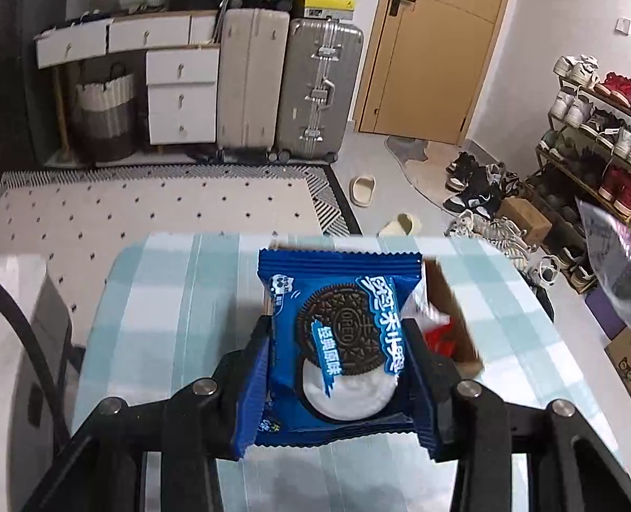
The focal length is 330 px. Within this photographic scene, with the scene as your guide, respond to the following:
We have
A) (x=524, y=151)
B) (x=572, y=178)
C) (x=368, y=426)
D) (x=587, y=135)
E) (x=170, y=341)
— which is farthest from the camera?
(x=524, y=151)

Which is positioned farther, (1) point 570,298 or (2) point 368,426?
(1) point 570,298

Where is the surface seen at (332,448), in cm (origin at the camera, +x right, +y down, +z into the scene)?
(1.3, 18.9, 28.1)

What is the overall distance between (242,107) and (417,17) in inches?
51.01

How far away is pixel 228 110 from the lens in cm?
141.9

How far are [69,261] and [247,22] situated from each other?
120.6 cm

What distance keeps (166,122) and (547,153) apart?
1.925m

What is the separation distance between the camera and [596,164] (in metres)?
1.096

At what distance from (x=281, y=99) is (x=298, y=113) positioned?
0.111 m

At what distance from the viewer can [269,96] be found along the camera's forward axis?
1.413m

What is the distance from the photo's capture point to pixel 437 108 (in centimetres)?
210.1

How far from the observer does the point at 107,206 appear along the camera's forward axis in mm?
1170

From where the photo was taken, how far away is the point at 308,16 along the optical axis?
1.257 metres

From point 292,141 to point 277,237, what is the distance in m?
1.204

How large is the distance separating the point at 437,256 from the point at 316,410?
18.81 inches

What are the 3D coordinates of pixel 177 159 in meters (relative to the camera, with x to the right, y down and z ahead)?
(-0.715, -0.487, 1.527)

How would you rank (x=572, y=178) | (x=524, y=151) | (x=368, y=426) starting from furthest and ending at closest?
1. (x=524, y=151)
2. (x=572, y=178)
3. (x=368, y=426)

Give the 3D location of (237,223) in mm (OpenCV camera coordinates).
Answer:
(-302, -125, 1235)

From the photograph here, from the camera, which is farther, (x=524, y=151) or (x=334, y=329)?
(x=524, y=151)

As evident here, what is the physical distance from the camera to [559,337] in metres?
0.422

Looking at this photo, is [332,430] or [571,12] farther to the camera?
[571,12]

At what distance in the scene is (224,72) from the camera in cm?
128.7

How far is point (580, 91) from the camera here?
1.051 metres
